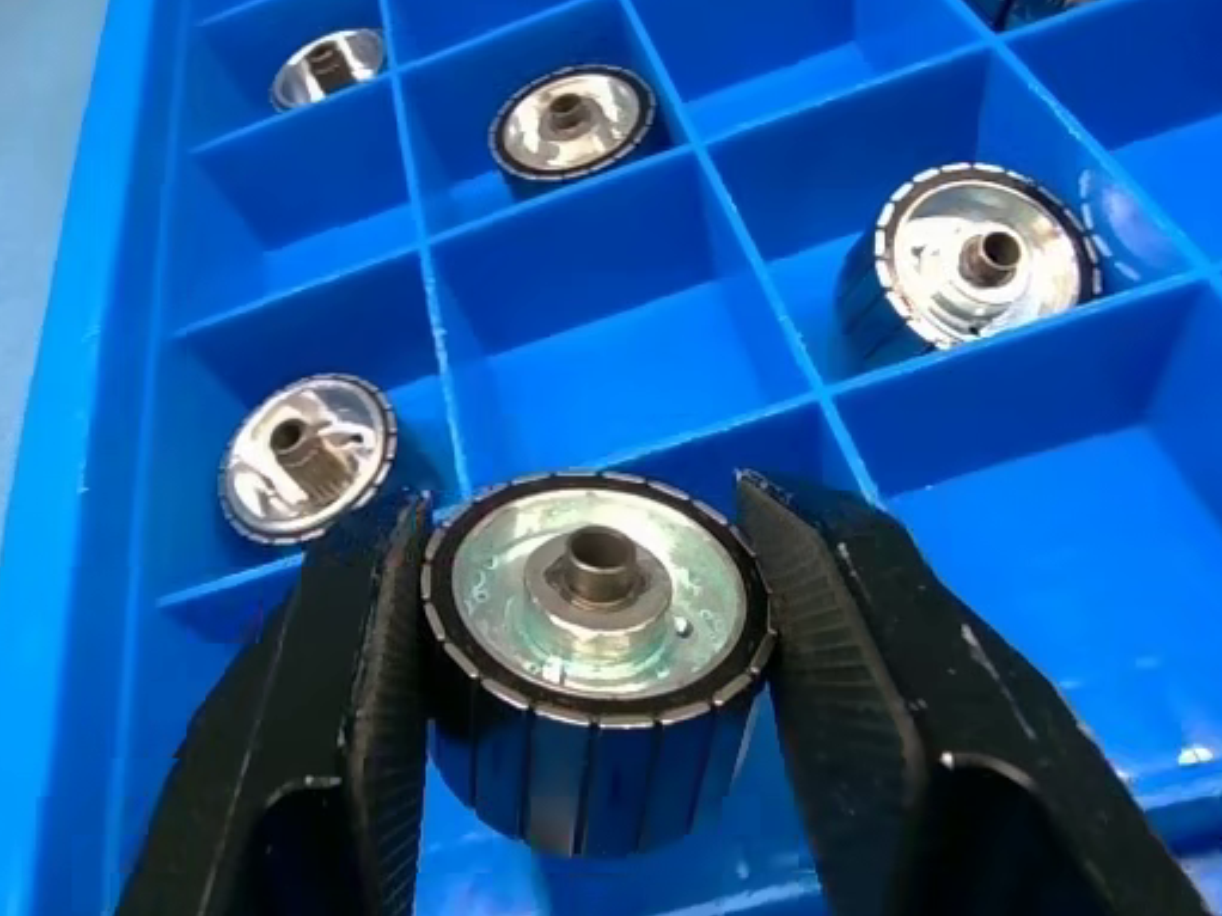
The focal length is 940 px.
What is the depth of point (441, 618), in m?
0.09
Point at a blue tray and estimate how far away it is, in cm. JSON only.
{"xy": [1070, 460], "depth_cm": 14.9}
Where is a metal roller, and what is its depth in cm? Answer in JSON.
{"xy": [596, 608], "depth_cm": 9.2}
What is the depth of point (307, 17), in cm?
23.2
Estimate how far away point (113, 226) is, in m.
0.17
